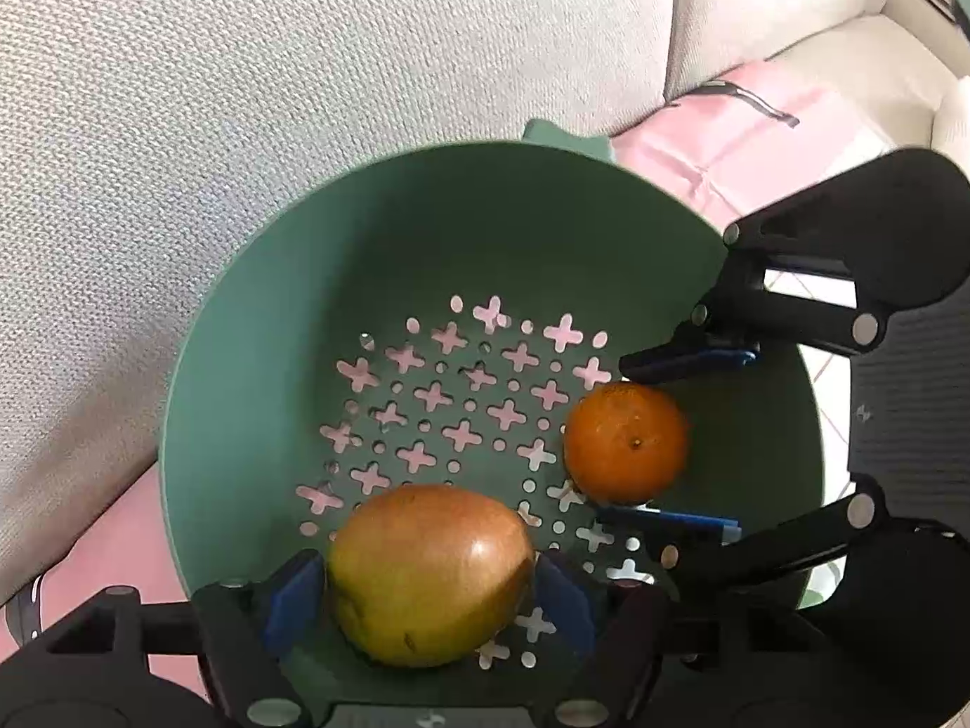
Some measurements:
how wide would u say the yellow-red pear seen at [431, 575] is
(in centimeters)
Approximately 5 cm
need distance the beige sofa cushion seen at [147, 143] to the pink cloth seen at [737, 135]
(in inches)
Approximately 13 in
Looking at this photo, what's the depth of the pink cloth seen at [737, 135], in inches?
Approximately 10 in
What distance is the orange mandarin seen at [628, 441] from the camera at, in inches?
Approximately 6 in
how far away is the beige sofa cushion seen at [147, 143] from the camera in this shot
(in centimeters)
Approximately 14 cm
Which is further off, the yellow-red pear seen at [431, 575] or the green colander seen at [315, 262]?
The green colander
